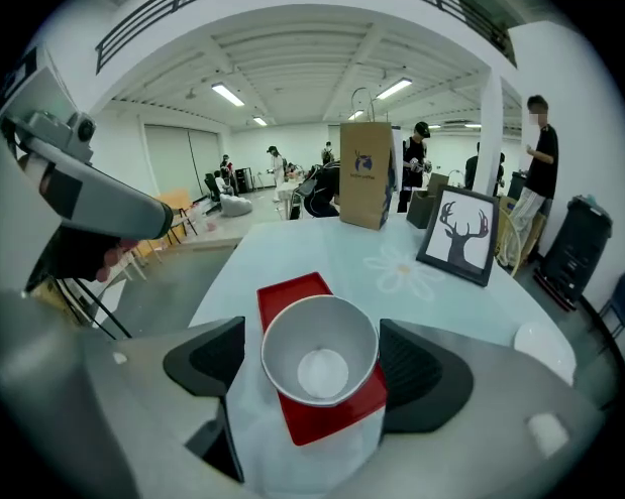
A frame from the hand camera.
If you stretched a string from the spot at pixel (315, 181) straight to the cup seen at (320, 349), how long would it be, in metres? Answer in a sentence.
The direct distance between the spot at pixel (315, 181) and the cup seen at (320, 349) works out to 1.58 m.
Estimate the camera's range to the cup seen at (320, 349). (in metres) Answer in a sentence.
The camera is separated from the cup seen at (320, 349) by 0.11 m.
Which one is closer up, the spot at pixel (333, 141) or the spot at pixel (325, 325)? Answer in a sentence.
The nearer to the camera, of the spot at pixel (333, 141) and the spot at pixel (325, 325), is the spot at pixel (325, 325).
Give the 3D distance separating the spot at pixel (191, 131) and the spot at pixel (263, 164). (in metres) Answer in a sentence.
The real-world distance between the spot at pixel (191, 131) and the spot at pixel (263, 164) is approximately 2.52 m.
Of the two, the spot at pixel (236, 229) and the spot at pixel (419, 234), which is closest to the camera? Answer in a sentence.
Weighing the spot at pixel (236, 229) against the spot at pixel (419, 234) for camera distance, the nearer is the spot at pixel (419, 234).
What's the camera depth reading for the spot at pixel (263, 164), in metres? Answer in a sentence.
Seen from the camera, the spot at pixel (263, 164) lies at a depth of 4.77 m.
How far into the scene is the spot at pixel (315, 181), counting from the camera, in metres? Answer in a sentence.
Along the camera's viewing axis, the spot at pixel (315, 181) is 1.49 m out.
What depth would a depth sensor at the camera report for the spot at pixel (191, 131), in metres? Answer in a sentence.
The spot at pixel (191, 131) lies at roughly 2.99 m from the camera.
